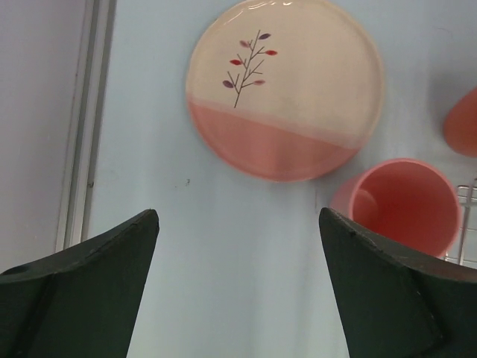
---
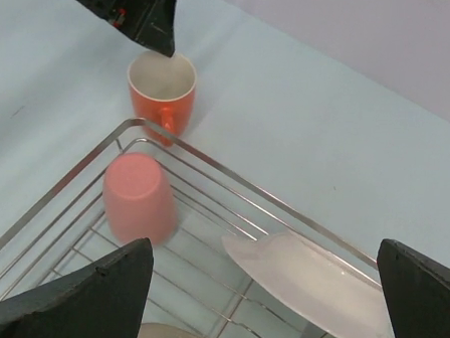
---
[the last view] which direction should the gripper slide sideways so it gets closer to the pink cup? Left.
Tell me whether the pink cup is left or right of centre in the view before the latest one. Right.
